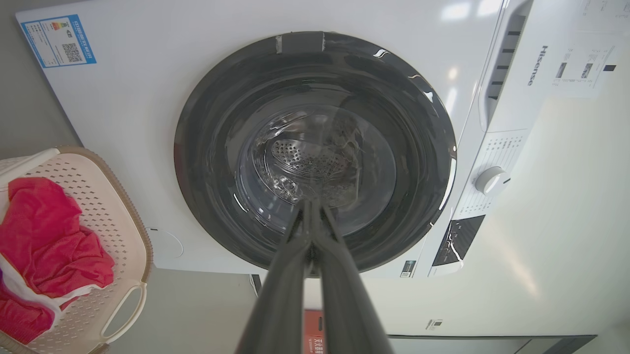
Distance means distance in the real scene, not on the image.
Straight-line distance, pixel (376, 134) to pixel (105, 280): 0.582 metres.
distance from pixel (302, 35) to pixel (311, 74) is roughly 0.057 metres
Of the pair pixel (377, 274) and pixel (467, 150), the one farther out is pixel (377, 274).
